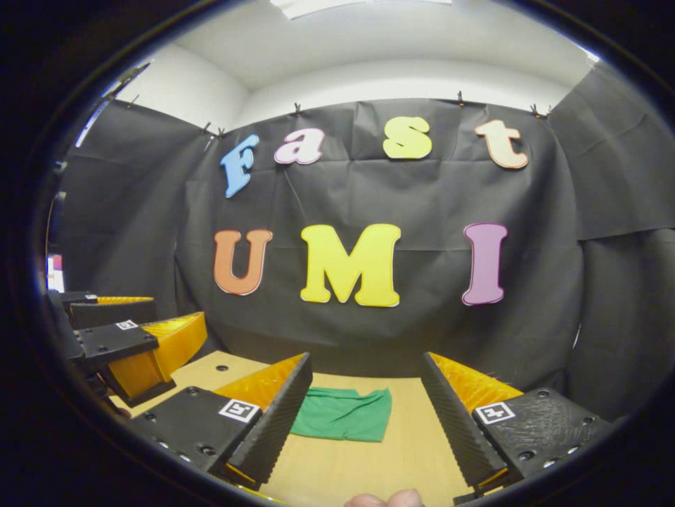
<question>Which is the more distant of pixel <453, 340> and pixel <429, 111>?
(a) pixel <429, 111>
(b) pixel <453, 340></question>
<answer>(a)</answer>
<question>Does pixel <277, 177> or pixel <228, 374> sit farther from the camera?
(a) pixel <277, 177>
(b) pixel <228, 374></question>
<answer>(a)</answer>
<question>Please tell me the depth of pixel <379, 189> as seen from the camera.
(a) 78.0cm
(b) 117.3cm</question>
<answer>(a)</answer>
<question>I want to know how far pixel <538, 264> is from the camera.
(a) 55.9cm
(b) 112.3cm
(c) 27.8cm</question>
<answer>(a)</answer>
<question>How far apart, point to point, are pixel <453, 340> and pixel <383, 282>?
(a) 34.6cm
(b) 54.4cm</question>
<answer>(a)</answer>
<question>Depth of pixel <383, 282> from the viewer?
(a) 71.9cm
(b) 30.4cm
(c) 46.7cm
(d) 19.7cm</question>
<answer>(a)</answer>
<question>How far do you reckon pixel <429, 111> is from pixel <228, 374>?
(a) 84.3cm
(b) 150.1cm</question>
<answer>(b)</answer>
